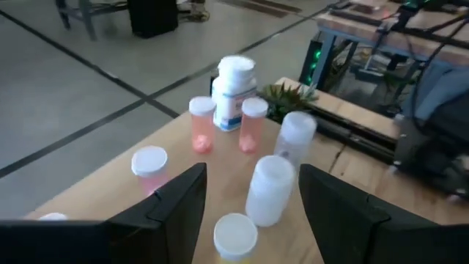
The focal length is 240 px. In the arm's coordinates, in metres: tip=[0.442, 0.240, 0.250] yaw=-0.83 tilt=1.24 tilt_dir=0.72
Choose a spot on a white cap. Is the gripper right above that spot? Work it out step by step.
White cap: pixel (235, 234)
Where the gripper would land: (246, 235)
Gap right in the image ~ -0.006 m
Gap up in the image ~ 0.001 m
Image right, in the arm's axes = (cos(yaw), sin(yaw)) = (cos(-0.83), sin(-0.83)) = (0.675, -0.738)
Image up, in the arm's axes = (-sin(yaw), cos(yaw)) = (0.738, 0.675)
Move = gap right * image right + gap up * image up = -0.006 * (0.675, -0.738) + 0.001 * (0.738, 0.675) = (-0.003, 0.005) m
New position = tip + move = (0.442, 0.240) + (-0.003, 0.005) = (0.439, 0.245) m
Distance to move = sqrt((-0.003)**2 + 0.005**2) = 0.006 m
Lined up (within 0.02 m)? 0.006 < 0.02, so yes
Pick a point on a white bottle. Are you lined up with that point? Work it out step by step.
White bottle: pixel (235, 83)
Where the gripper would land: (246, 235)
Gap right in the image ~ -0.008 m
Gap up in the image ~ 0.174 m
Image right, in the arm's axes = (cos(yaw), sin(yaw)) = (cos(-0.83), sin(-0.83)) = (0.675, -0.738)
Image up, in the arm's axes = (-sin(yaw), cos(yaw)) = (0.738, 0.675)
Move = gap right * image right + gap up * image up = -0.008 * (0.675, -0.738) + 0.174 * (0.738, 0.675) = (0.123, 0.123) m
New position = tip + move = (0.442, 0.240) + (0.123, 0.123) = (0.565, 0.363) m
Distance to move = sqrt(0.123**2 + 0.123**2) = 0.174 m
Lined up (within 0.02 m)? 0.174 >= 0.02, so no
